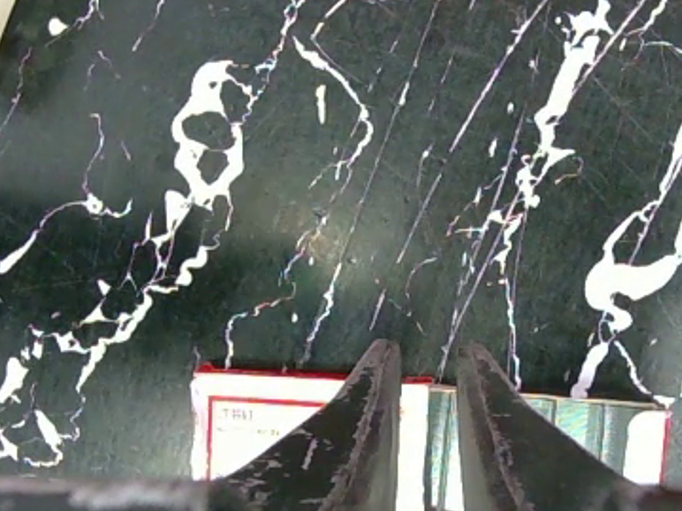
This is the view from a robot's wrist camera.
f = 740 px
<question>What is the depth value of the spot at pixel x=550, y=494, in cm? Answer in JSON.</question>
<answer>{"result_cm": 7.3}</answer>
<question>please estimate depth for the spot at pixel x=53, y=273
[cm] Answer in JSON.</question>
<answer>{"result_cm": 24.2}</answer>
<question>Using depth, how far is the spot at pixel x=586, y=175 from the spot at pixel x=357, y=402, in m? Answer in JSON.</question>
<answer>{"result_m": 0.117}</answer>
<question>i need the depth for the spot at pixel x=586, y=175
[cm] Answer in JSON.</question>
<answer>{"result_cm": 19.7}</answer>
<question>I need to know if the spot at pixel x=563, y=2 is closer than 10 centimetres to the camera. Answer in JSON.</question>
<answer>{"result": false}</answer>
